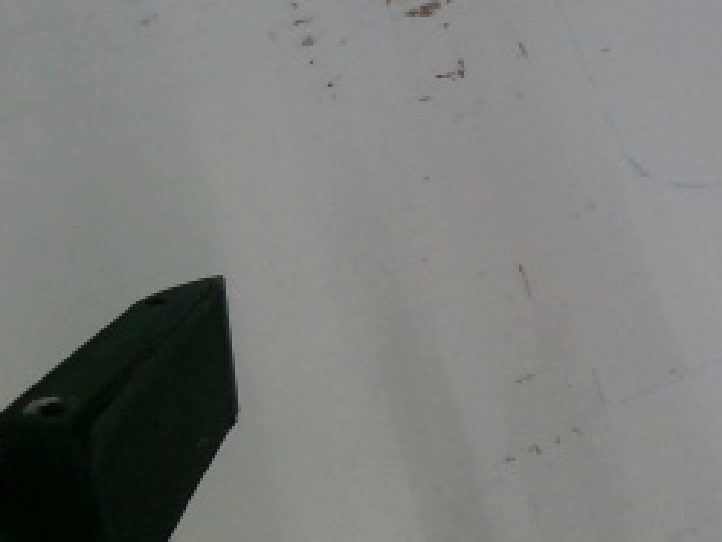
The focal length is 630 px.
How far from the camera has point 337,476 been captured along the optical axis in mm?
239

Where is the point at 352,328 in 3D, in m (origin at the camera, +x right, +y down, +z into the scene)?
(-0.003, 0.023, 0.251)

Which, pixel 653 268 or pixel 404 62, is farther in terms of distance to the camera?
pixel 404 62

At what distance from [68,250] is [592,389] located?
0.702 feet

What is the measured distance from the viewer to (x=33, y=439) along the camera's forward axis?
0.211ft

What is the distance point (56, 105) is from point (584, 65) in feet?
0.742

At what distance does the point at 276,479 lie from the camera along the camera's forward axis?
0.786 feet

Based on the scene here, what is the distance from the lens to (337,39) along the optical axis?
0.918ft

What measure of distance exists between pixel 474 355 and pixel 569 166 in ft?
0.304

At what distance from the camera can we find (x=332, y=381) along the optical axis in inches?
9.72

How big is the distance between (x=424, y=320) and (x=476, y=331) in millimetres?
21

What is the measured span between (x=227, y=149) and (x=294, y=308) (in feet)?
0.239

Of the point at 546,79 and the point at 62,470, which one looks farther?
the point at 546,79

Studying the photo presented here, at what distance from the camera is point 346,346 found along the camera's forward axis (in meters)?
0.250

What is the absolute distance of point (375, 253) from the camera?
25.8 cm

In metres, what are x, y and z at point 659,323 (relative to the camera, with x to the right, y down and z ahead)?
(0.124, 0.022, 0.249)

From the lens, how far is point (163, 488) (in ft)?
0.256

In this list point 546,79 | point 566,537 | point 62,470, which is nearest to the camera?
point 62,470

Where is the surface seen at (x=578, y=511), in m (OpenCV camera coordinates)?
(0.084, 0.093, 0.233)

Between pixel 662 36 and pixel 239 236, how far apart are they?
212mm

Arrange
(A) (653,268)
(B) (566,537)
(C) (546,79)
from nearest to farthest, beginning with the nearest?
(B) (566,537) → (A) (653,268) → (C) (546,79)

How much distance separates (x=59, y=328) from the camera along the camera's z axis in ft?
0.833
